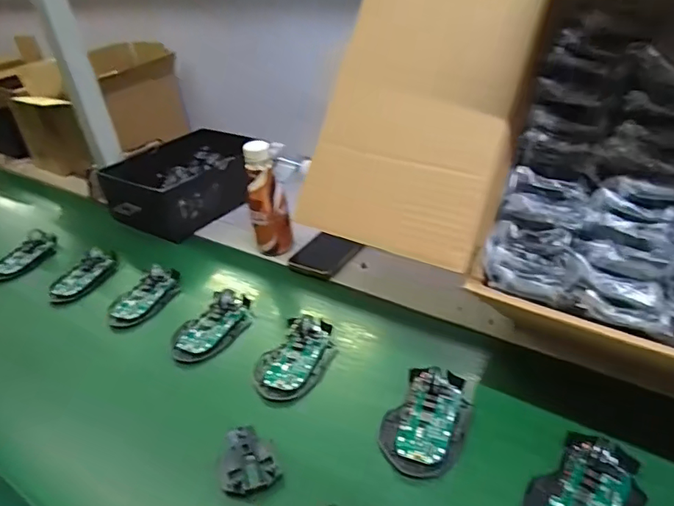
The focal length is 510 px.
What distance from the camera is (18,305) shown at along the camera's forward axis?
2.314ft

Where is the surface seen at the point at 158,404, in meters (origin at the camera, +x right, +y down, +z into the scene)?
(-0.204, 0.174, 0.587)

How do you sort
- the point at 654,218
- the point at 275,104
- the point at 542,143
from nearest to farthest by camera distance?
1. the point at 654,218
2. the point at 542,143
3. the point at 275,104

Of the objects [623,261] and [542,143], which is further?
[542,143]

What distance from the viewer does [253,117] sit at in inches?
45.15

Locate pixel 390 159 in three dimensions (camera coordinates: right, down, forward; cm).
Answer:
(4.8, -8.4, 46.4)

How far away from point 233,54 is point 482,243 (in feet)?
2.59

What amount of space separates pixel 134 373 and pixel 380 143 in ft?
1.27

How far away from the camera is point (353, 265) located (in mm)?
707

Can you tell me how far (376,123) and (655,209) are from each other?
24.2cm

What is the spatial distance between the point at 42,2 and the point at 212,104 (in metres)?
0.39

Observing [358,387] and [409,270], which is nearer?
[358,387]

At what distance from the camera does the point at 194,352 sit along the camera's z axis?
598mm

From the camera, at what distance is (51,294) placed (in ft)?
2.37

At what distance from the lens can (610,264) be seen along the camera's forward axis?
424 millimetres

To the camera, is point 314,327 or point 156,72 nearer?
point 314,327

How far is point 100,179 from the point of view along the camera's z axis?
895mm

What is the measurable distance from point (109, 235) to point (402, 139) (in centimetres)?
57.0

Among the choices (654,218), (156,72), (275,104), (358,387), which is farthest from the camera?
(275,104)

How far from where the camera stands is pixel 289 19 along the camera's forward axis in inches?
40.20

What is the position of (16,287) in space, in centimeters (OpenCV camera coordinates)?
(-46.3, 4.9, 74.0)

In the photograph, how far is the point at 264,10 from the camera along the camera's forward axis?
1004mm

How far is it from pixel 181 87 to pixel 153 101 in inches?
2.60
